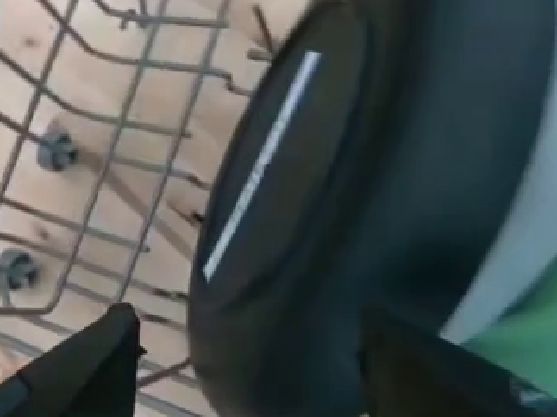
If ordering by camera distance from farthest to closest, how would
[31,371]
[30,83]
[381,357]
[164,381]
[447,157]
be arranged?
[30,83] → [164,381] → [447,157] → [381,357] → [31,371]

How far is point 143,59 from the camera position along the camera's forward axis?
36.7 centimetres

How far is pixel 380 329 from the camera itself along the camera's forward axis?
0.321ft

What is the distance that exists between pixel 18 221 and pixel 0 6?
169 millimetres

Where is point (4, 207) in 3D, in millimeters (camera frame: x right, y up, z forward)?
(-184, 1, 352)

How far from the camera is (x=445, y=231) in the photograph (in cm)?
14.3

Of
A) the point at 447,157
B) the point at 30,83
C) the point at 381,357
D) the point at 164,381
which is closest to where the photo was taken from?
the point at 381,357

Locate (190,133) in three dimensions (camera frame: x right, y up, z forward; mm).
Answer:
(-57, 48, 352)

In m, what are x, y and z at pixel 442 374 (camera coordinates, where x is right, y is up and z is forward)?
(0.022, -0.023, 0.079)

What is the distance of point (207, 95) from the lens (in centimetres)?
35.8

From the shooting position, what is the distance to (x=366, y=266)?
146 millimetres

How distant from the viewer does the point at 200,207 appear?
339 mm

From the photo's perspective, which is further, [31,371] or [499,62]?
[499,62]

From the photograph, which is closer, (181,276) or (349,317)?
(349,317)

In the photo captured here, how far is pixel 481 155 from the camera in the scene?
0.464 feet

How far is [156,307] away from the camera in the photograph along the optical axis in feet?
1.073

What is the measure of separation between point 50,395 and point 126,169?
30.0cm

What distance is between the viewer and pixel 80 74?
1.219ft

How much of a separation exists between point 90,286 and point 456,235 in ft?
0.829

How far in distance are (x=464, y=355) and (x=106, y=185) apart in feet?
0.983

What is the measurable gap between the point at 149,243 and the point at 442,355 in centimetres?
27.3

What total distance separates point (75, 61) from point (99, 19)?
0.034m

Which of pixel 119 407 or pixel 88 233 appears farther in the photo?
pixel 88 233
